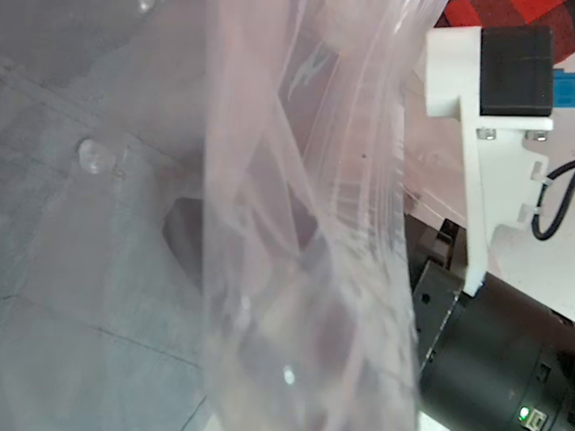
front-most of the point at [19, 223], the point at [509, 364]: The point at [509, 364].
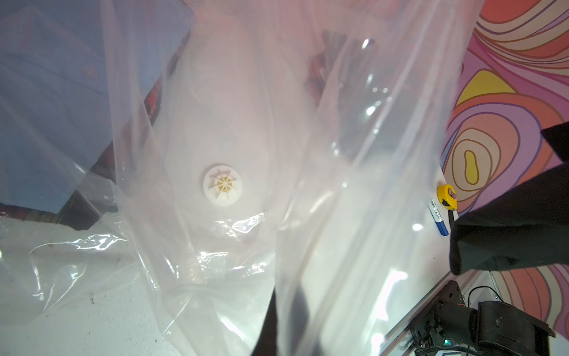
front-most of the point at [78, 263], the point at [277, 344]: The point at [277, 344].
